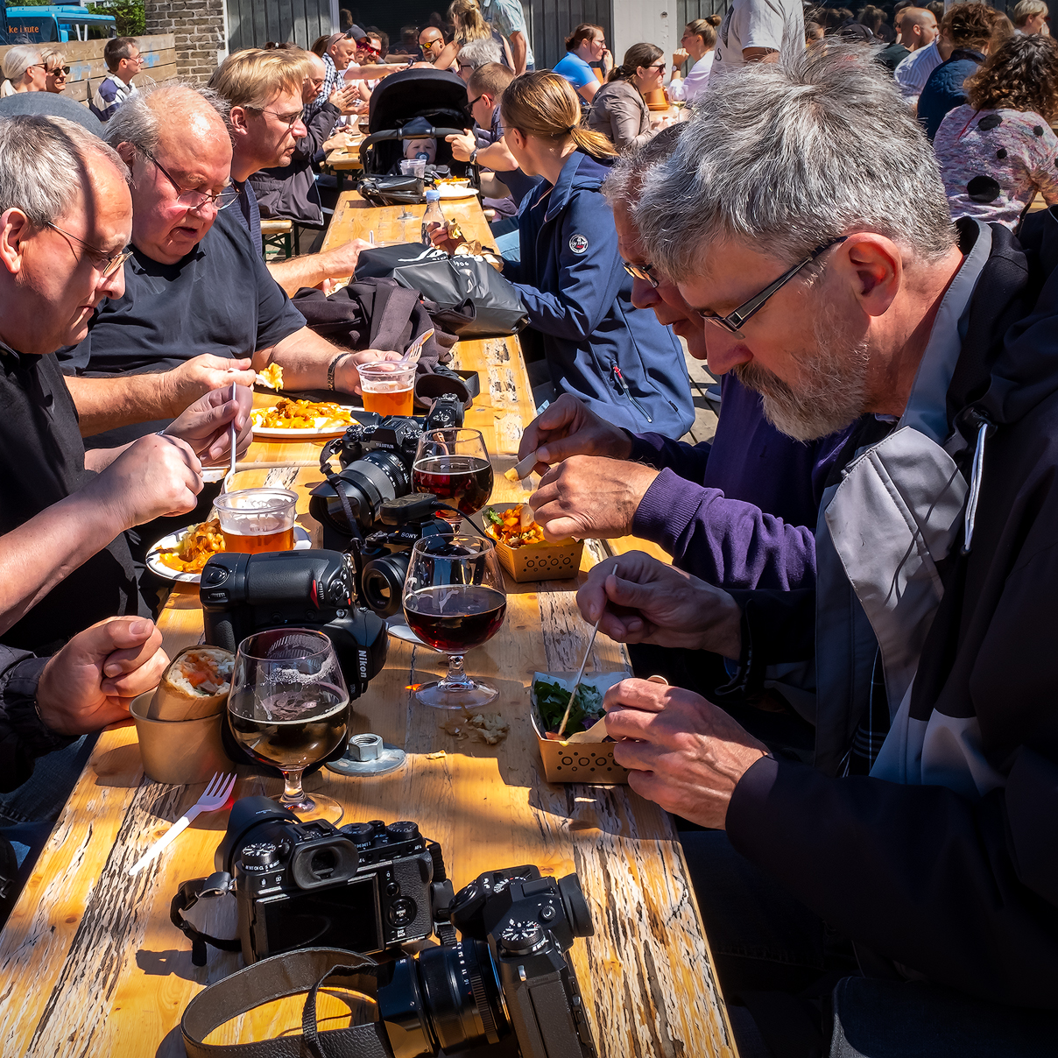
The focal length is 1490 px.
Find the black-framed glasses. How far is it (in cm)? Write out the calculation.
Position in the image: (765, 295)
Endpoints: (721, 327), (848, 236)
Apparent span = √((848 - 721)² + (327 - 236)²) = 156 px
True span ≈ 12.7 cm
Depth = focal length · true span / apparent span = 1490 · 12.7 / 156 = 121.3 cm
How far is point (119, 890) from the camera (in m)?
1.013
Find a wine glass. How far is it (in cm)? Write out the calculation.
Position in the image: (291, 709)
Endpoints: (275, 628), (310, 819)
Apparent span = √((310 - 275)² + (819 - 628)²) = 194 px
True span ≈ 13.4 cm
Depth = focal length · true span / apparent span = 1490 · 13.4 / 194 = 102.9 cm
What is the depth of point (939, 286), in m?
1.181
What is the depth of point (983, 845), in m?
0.972
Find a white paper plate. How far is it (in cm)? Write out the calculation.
Position in the image: (193, 576)
Endpoints: (145, 564), (310, 539)
Apparent span = √((310 - 145)² + (564 - 539)²) = 167 px
True span ≈ 16.8 cm
Depth = focal length · true span / apparent span = 1490 · 16.8 / 167 = 149.9 cm
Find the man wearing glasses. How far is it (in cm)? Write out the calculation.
Position in the image: (273, 150)
Endpoints: (248, 51), (308, 285)
Apparent span = √((308 - 248)² + (285 - 51)²) = 242 px
True span ≈ 49.3 cm
Depth = focal length · true span / apparent span = 1490 · 49.3 / 242 = 303.5 cm
